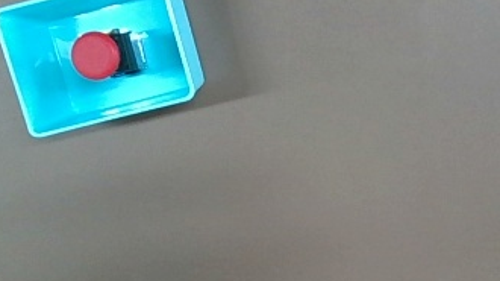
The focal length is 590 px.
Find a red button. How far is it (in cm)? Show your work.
Location: (96, 55)
Edges: (78, 38), (112, 72)
Apparent span = sqrt((112 - 78)^2 + (72 - 38)^2) = 48 px
Real span ≈ 3.8 cm
Depth = focal length * real span / apparent span = 590 * 3.8 / 48 = 46.7 cm
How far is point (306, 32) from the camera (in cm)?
53.9
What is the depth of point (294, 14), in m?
0.537
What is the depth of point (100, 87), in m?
0.548
